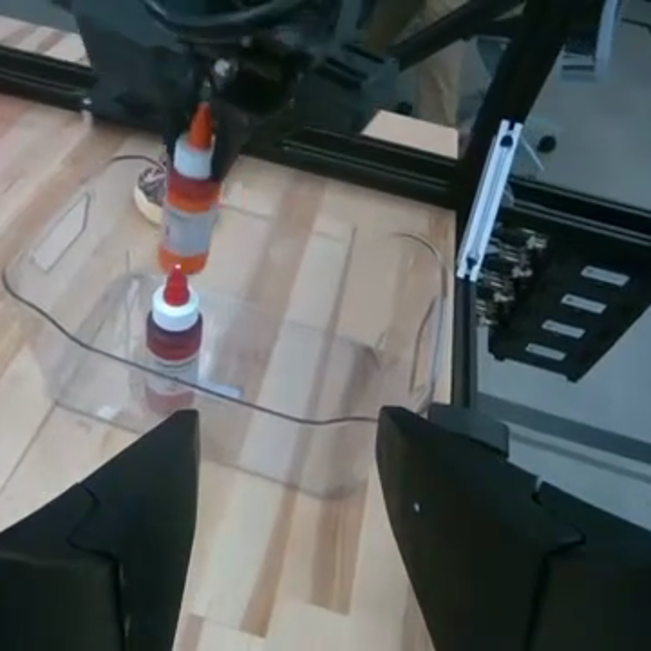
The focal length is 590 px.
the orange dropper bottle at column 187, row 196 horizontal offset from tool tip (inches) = left by 1.7
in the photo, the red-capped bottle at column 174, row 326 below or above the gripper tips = above
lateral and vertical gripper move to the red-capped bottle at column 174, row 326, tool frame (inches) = left by 2.0, down by 2.3
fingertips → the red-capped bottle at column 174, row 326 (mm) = 241
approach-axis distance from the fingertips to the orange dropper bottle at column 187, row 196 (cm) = 26.3
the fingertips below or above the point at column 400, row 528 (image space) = above
